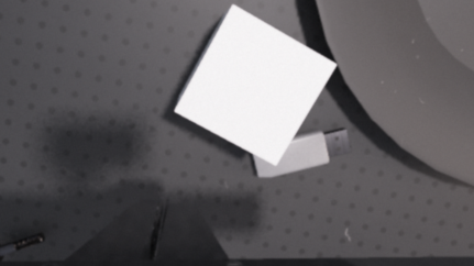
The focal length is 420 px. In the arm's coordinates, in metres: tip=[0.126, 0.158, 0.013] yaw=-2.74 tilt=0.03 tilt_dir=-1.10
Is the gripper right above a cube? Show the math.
Cube: at (253, 85)
Where the gripper would land: (176, 145)
Error right in the image ≈ 0.032 m
Error up in the image ≈ 0.035 m
Image right, in the arm's axes = (cos(yaw), sin(yaw)) = (cos(-2.74), sin(-2.74)) = (-0.920, -0.391)
Image up, in the arm's axes = (-sin(yaw), cos(yaw)) = (0.391, -0.920)
Move = error right * image right + error up * image up = 0.032 * (-0.920, -0.391) + 0.035 * (0.391, -0.920) = (-0.016, -0.045) m
Goal = tip + move = (0.126, 0.158) + (-0.016, -0.045) = (0.110, 0.113) m
Length of the move = sqrt((-0.016)^2 + (-0.045)^2) = 0.048 m
Lined up (within 0.02 m)? 0.048 >= 0.02, so no
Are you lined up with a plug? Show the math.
Plug: at (306, 152)
Where the gripper would land: (176, 145)
Error right in the image ≈ 0.063 m
Error up in the image ≈ -0.002 m
Image right, in the arm's axes = (cos(yaw), sin(yaw)) = (cos(-2.74), sin(-2.74)) = (-0.920, -0.391)
Image up, in the arm's axes = (-sin(yaw), cos(yaw)) = (0.391, -0.920)
Move = error right * image right + error up * image up = 0.063 * (-0.920, -0.391) + (-0.002) * (0.391, -0.920) = (-0.059, -0.023) m
Goal = tip + move = (0.126, 0.158) + (-0.059, -0.023) = (0.067, 0.135) m
Length of the move = sqrt((-0.059)^2 + (-0.023)^2) = 0.063 m
Lined up (within 0.02 m)? 0.063 >= 0.02, so no
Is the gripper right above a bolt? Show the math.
Bolt: at (11, 247)
Where the gripper would land: (176, 145)
Error right in the image ≈ -0.082 m
Error up in the image ≈ -0.050 m
Image right, in the arm's axes = (cos(yaw), sin(yaw)) = (cos(-2.74), sin(-2.74)) = (-0.920, -0.391)
Image up, in the arm's axes = (-sin(yaw), cos(yaw)) = (0.391, -0.920)
Move = error right * image right + error up * image up = -0.082 * (-0.920, -0.391) + (-0.050) * (0.391, -0.920) = (0.056, 0.078) m
Goal = tip + move = (0.126, 0.158) + (0.056, 0.078) = (0.182, 0.236) m
Length of the move = sqrt(0.056^2 + 0.078^2) = 0.096 m
Lined up (within 0.02 m)? 0.096 >= 0.02, so no
